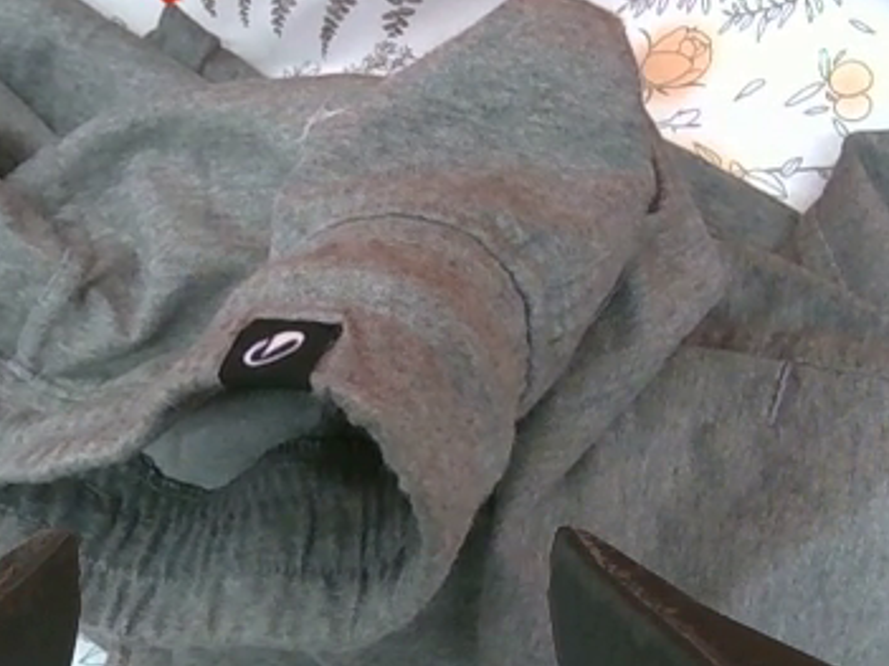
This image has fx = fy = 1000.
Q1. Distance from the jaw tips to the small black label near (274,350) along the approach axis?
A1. 29 millimetres

